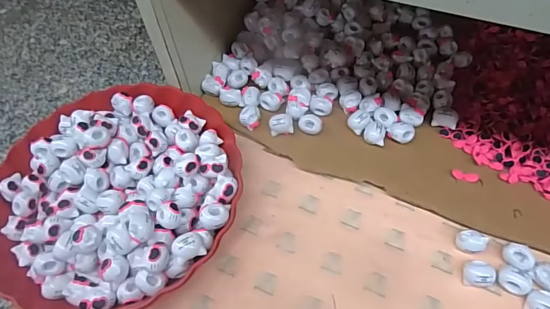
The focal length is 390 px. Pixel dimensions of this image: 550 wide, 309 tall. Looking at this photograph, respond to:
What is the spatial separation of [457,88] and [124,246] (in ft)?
1.272

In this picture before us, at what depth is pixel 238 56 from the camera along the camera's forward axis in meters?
0.471

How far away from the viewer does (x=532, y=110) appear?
0.414 meters

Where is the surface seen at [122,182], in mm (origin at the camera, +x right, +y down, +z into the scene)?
(-149, 26, 386)

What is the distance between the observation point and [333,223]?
391mm

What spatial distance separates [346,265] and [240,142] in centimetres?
17.8

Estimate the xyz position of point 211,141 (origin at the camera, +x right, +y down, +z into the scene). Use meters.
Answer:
(-0.067, -0.015, 0.410)

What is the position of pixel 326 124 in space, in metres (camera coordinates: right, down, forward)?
(0.057, -0.034, 0.438)

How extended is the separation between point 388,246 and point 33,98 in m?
0.470

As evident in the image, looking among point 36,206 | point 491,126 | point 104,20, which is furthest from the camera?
point 104,20

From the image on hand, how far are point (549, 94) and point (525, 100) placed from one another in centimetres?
2.8

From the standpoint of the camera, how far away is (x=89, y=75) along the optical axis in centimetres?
52.7

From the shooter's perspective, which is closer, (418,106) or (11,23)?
(418,106)

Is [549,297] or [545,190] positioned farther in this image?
[545,190]

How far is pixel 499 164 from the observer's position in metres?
0.395

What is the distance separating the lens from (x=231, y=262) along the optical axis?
0.379 metres

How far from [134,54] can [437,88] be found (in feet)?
1.312

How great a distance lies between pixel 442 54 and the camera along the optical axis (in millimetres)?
474

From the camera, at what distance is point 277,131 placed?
42.4 centimetres

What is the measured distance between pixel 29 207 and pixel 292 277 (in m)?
0.253

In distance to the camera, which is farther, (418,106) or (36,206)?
(418,106)

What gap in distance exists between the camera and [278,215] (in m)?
0.399

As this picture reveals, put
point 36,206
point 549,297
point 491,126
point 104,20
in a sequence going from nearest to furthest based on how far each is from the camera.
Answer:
1. point 549,297
2. point 36,206
3. point 491,126
4. point 104,20
